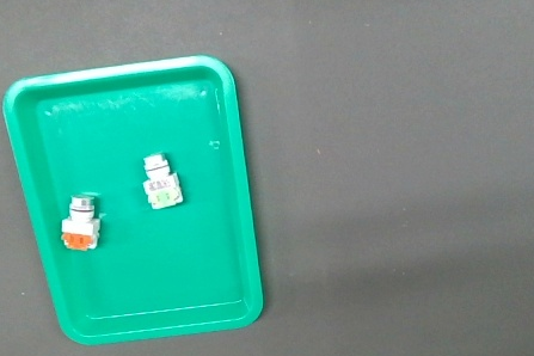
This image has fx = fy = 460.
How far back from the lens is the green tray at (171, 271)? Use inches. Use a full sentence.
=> Relative to the camera, the green tray at (171, 271) sits at a depth of 23.7 in.
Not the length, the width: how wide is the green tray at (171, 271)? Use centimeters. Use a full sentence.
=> The true width of the green tray at (171, 271) is 26.0 cm.
